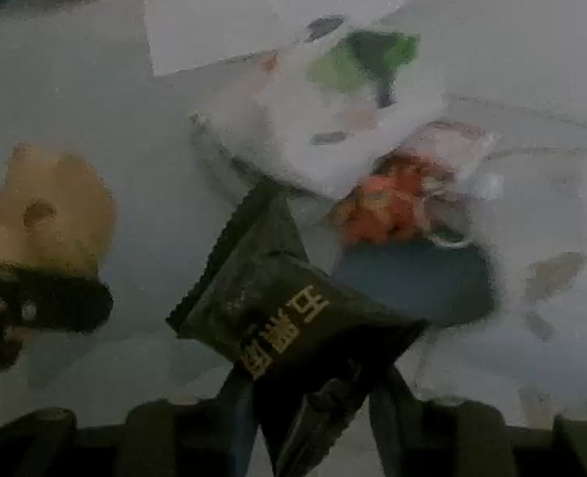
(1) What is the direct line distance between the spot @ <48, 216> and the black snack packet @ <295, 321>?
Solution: 10.1 cm
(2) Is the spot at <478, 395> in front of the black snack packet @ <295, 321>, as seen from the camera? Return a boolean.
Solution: false
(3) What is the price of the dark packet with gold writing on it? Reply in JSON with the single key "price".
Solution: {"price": "can't tell from the photo"}
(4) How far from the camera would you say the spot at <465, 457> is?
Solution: 7.8 cm
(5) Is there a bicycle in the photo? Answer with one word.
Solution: No
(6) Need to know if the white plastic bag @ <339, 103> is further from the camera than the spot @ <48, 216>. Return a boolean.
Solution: true
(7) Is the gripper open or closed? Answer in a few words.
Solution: Partly open, around a packet
